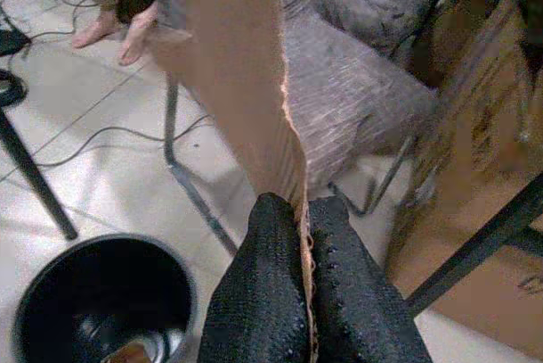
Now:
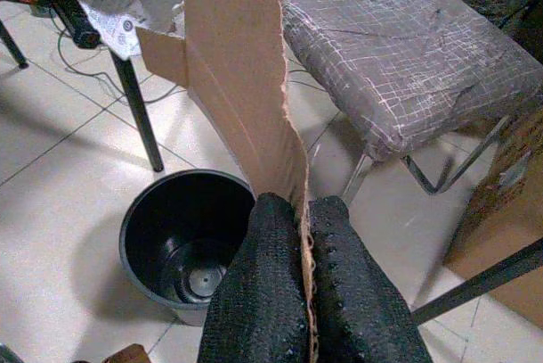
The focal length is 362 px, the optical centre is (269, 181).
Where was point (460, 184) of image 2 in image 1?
[384, 203]
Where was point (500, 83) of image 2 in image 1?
[395, 109]
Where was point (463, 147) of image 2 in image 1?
[381, 167]
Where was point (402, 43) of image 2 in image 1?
[301, 80]
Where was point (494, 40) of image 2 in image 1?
[384, 70]
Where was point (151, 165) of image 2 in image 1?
[63, 233]
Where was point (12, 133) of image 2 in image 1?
out of view
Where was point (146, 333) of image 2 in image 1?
out of view
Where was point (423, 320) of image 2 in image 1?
hidden
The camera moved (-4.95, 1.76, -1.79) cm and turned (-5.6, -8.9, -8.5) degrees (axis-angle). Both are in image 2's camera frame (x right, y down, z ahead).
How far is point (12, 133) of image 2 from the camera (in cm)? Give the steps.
In image 1: out of view, so can't triangulate
Depth ≈ 96.8 cm
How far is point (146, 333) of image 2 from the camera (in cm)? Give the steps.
In image 1: out of view, so can't triangulate
Depth ≈ 73.9 cm
